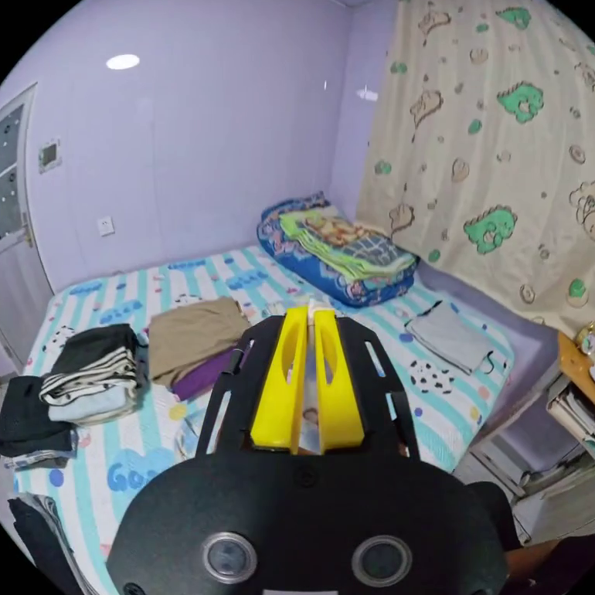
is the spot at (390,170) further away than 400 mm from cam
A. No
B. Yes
B. Yes
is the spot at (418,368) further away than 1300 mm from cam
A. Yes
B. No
B. No
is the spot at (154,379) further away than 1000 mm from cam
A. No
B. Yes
A. No
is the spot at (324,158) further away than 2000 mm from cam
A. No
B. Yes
A. No
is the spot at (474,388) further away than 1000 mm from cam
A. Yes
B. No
B. No
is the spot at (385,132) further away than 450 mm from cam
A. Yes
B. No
A. Yes
